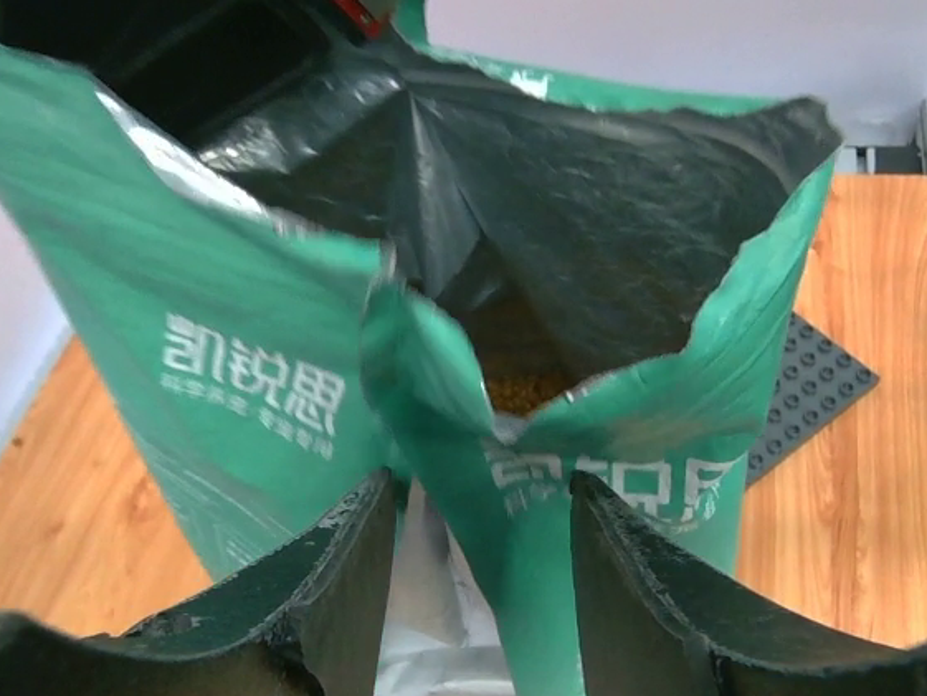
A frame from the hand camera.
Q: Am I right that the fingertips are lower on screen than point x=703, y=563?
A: no
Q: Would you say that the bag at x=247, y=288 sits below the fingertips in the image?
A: no
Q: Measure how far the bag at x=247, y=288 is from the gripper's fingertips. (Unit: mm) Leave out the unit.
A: 61
